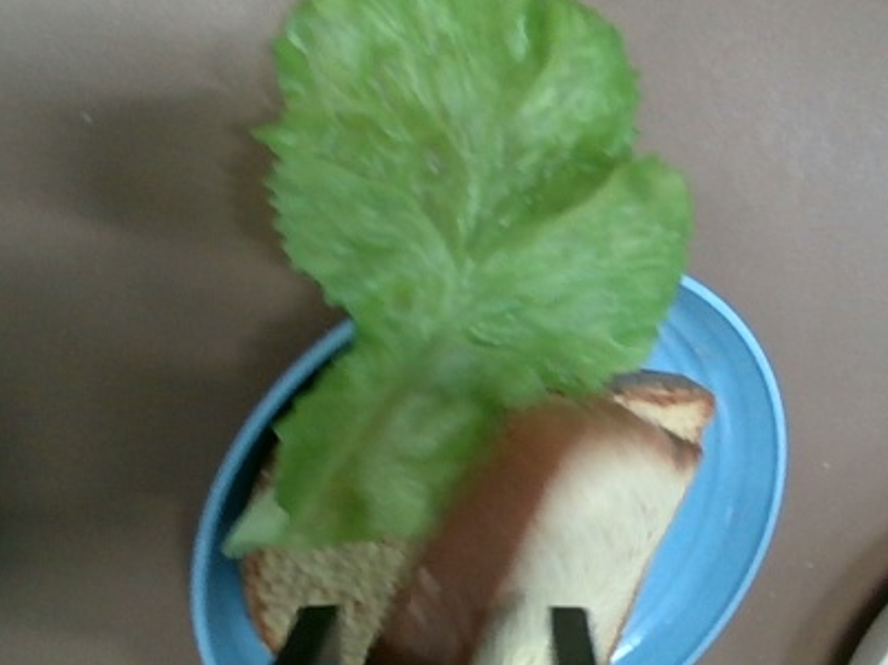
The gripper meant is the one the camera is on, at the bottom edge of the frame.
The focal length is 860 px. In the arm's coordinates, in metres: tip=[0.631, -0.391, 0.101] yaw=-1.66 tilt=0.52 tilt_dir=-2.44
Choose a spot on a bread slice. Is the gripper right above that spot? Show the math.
Bread slice: pixel (562, 520)
Going straight down, the gripper lands at: (443, 653)
Gap right in the image ≈ 0.024 m
Gap up in the image ≈ 0.028 m
Image right, in the arm's axes = (cos(yaw), sin(yaw)) = (cos(-1.66), sin(-1.66)) = (-0.089, -0.996)
Image up, in the arm's axes = (-sin(yaw), cos(yaw)) = (0.996, -0.089)
Move = gap right * image right + gap up * image up = 0.024 * (-0.089, -0.996) + 0.028 * (0.996, -0.089) = (0.026, -0.026) m
Goal = tip + move = (0.631, -0.391) + (0.026, -0.026) = (0.657, -0.417) m
Length of the move = sqrt(0.026^2 + (-0.026)^2) = 0.037 m
Lined up (within 0.02 m)? 0.037 >= 0.02, so no
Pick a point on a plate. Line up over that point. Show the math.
Plate: pixel (703, 568)
Going straight down, the gripper lands at: (443, 653)
Gap right in the image ≈ 0.131 m
Gap up in the image ≈ -0.096 m (as if seen from straight overhead; perspective puts the point's pixel above the landing spot)
Image right, in the arm's axes = (cos(yaw), sin(yaw)) = (cos(-1.66), sin(-1.66)) = (-0.089, -0.996)
Image up, in the arm's axes = (-sin(yaw), cos(yaw)) = (0.996, -0.089)
Move = gap right * image right + gap up * image up = 0.131 * (-0.089, -0.996) + (-0.096) * (0.996, -0.089) = (-0.107, -0.122) m
Goal = tip + move = (0.631, -0.391) + (-0.107, -0.122) = (0.524, -0.513) m
Length of the move = sqrt((-0.107)^2 + (-0.122)^2) = 0.162 m
Lined up to begin with (within 0.02 m)? 0.162 >= 0.02, so no
